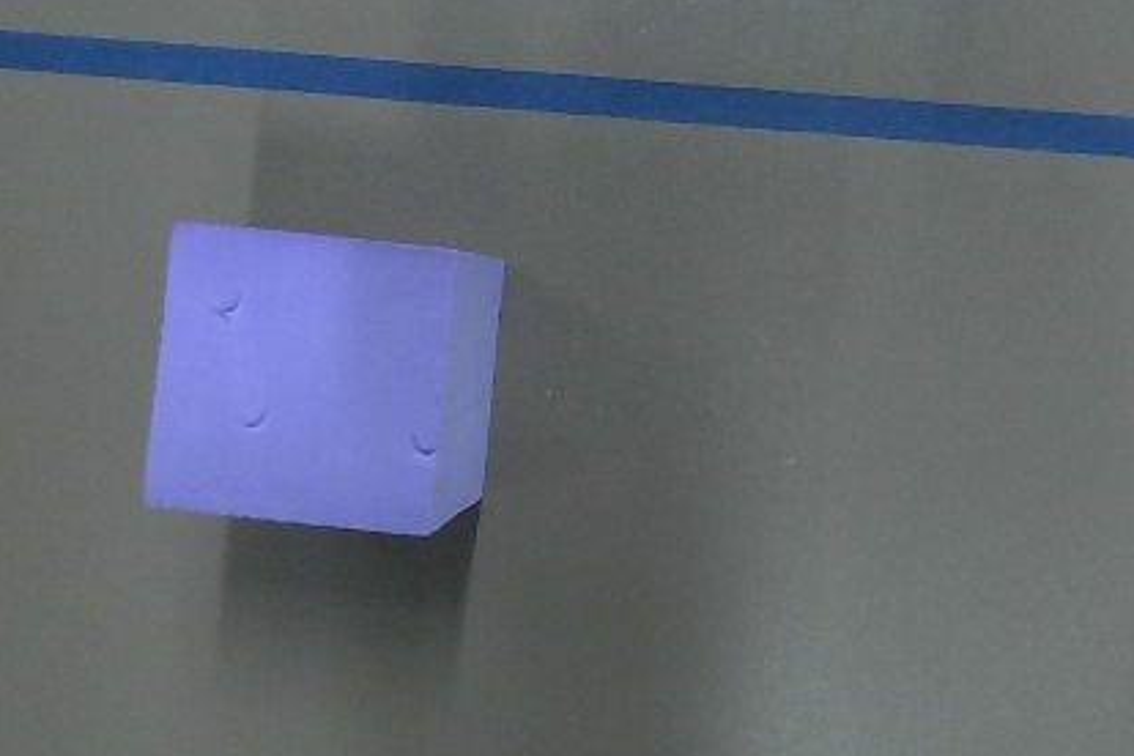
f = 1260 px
width of the purple block:
75 millimetres
